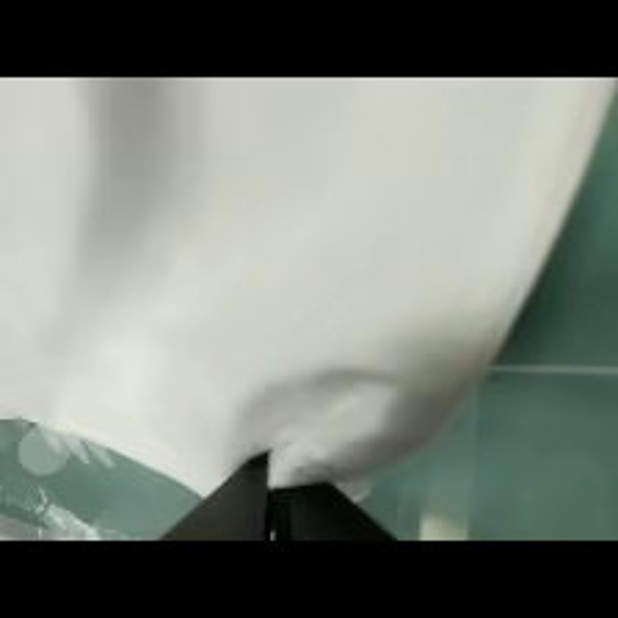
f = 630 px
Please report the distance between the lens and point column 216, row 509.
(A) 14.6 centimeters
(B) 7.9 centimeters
(A) 14.6 centimeters
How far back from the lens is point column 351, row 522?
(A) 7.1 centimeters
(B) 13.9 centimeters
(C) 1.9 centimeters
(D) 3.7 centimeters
(B) 13.9 centimeters
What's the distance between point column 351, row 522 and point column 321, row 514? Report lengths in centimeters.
0.8 centimeters
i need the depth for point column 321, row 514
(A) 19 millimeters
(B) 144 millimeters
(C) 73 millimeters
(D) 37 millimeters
(B) 144 millimeters
